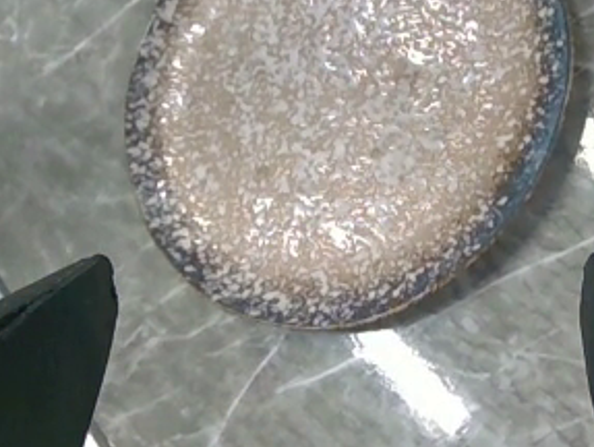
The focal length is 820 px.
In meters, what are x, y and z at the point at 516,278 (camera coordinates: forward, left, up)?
(0.399, -0.109, -0.027)

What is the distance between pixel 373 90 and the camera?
1.462 feet

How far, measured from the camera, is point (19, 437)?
0.381ft

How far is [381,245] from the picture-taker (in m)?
0.43

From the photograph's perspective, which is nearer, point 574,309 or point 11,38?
point 574,309

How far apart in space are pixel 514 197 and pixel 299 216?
0.12 m

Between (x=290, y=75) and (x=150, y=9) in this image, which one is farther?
(x=150, y=9)

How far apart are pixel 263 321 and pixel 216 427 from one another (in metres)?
0.07

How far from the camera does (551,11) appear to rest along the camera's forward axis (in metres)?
0.39

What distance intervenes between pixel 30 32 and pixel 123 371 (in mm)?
264

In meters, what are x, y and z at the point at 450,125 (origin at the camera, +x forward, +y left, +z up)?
(0.420, -0.080, 0.052)

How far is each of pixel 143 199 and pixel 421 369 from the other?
0.20m

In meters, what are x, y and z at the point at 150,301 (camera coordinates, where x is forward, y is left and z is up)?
(0.509, 0.088, -0.047)

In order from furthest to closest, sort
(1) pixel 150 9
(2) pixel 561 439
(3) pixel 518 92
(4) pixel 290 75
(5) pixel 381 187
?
(1) pixel 150 9 → (4) pixel 290 75 → (5) pixel 381 187 → (3) pixel 518 92 → (2) pixel 561 439

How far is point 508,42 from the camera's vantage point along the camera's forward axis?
1.349 feet

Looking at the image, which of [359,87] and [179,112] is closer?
[359,87]

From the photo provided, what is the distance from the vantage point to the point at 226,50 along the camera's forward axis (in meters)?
0.50

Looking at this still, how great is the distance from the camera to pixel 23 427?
0.12 metres

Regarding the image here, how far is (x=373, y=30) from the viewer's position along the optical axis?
1.483ft

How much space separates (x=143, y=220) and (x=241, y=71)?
10.6 cm

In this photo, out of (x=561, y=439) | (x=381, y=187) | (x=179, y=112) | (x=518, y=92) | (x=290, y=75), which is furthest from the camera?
(x=179, y=112)

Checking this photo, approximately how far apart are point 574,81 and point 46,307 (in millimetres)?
338

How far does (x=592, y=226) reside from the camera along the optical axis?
15.13 inches
